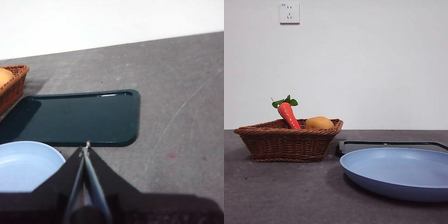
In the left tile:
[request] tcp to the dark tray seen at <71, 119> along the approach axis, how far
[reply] 0.242 m more.
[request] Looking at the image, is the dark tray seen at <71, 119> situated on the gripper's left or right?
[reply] Pretty sure it's left.
